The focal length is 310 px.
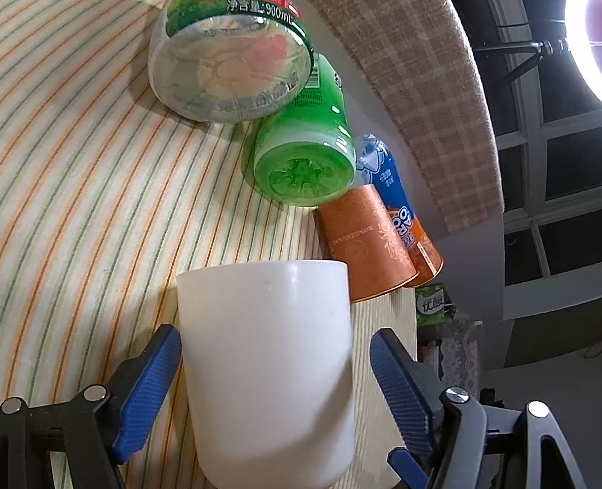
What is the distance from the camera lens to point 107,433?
5.5cm

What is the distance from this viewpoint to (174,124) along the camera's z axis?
153 mm

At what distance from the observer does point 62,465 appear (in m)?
0.067

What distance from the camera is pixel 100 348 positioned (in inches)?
3.86

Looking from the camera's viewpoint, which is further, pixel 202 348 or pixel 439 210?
pixel 439 210

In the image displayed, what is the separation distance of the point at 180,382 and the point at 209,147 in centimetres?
13.1

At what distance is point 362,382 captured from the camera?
28.1 cm

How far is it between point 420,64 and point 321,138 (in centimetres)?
22.1

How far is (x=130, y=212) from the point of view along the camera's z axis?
4.84 inches

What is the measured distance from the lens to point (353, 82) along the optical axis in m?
0.326

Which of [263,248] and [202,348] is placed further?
[263,248]

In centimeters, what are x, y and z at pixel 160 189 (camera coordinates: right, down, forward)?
(-6.8, -2.7, 13.9)

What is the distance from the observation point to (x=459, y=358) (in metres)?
0.998

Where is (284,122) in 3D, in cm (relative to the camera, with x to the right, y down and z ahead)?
(-0.9, -7.2, 17.7)

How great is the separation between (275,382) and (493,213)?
56.0 centimetres

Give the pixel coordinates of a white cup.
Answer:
[269,376]

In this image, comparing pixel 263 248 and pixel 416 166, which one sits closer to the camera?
pixel 263 248

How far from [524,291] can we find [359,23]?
197.6 centimetres
